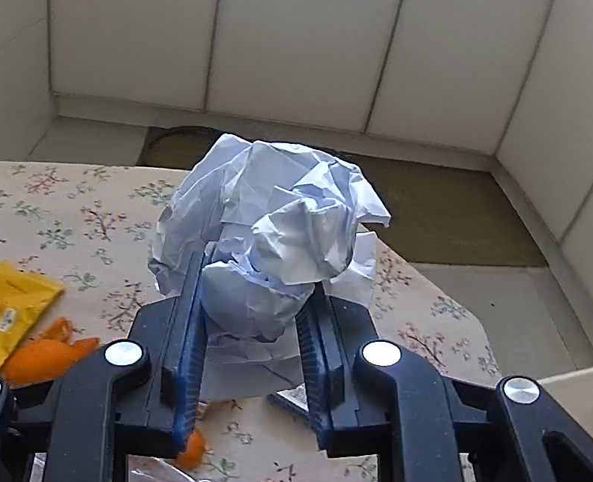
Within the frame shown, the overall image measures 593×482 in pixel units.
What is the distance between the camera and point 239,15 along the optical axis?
89.1 centimetres

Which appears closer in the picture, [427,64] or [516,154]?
[427,64]

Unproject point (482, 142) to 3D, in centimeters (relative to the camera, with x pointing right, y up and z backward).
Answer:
(51.0, 24.8, -117.0)

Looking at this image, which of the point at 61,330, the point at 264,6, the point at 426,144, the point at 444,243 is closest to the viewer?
the point at 61,330

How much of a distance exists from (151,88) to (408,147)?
2.185ft

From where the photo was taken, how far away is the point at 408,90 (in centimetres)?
104.7

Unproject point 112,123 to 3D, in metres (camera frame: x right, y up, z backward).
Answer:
(-0.465, 0.288, -1.079)

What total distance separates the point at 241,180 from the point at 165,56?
37.67 inches

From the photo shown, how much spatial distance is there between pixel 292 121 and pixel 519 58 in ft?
1.988

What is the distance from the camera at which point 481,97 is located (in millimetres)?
1071

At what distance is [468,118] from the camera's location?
1112 mm

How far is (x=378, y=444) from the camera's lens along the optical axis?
74 mm

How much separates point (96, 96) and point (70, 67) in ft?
0.318

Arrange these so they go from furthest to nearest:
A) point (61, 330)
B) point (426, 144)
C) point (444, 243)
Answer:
point (426, 144) > point (444, 243) > point (61, 330)

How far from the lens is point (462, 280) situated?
92.0cm

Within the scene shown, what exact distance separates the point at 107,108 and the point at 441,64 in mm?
827

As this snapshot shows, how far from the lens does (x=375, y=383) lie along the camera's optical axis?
0.259 feet

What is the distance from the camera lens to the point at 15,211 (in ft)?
1.448

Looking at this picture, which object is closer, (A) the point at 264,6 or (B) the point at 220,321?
(B) the point at 220,321

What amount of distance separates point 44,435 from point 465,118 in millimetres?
1200

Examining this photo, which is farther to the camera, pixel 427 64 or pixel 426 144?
pixel 426 144

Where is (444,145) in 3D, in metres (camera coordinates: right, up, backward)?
(0.394, 0.239, -1.166)

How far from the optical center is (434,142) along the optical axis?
1.156 metres
